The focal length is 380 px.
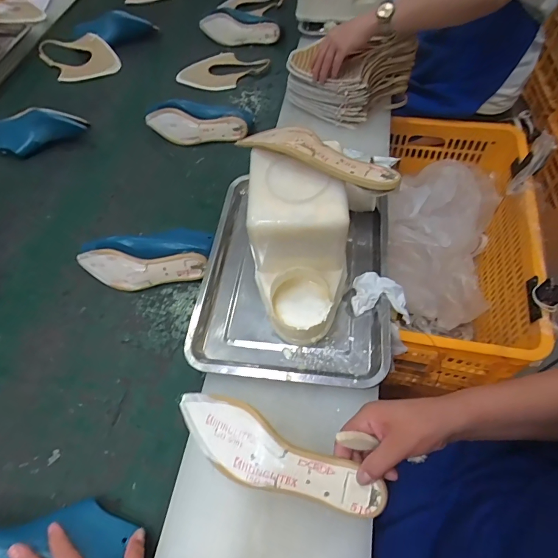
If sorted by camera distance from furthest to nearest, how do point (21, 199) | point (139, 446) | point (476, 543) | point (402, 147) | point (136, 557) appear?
point (402, 147) → point (21, 199) → point (139, 446) → point (136, 557) → point (476, 543)

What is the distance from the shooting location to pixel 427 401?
0.399 metres

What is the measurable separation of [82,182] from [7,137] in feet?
0.829

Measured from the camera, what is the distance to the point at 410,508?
1.531 ft

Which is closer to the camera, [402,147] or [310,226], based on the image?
[310,226]

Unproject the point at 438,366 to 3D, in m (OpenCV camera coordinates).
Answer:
(0.323, 0.177, 0.763)

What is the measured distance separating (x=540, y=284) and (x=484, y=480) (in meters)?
0.413

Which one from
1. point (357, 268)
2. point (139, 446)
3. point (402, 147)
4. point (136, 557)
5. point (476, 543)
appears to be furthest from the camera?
point (402, 147)

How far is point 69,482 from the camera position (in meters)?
0.529

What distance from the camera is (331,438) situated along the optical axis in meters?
0.503

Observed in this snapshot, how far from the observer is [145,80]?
1.164 metres

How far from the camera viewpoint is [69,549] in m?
0.434

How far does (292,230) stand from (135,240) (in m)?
0.344

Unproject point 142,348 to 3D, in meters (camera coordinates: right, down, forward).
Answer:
(-0.228, 0.116, 0.632)

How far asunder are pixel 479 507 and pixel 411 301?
0.542 m

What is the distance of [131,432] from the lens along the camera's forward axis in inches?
22.30

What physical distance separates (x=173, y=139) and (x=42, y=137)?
32.5 cm

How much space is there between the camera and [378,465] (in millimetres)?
379

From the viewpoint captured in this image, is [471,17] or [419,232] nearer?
[471,17]

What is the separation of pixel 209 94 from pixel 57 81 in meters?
0.479

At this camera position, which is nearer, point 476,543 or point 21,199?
point 476,543

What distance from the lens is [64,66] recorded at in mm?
1164

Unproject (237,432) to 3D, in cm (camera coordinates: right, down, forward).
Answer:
(-4.6, 17.0, 41.7)
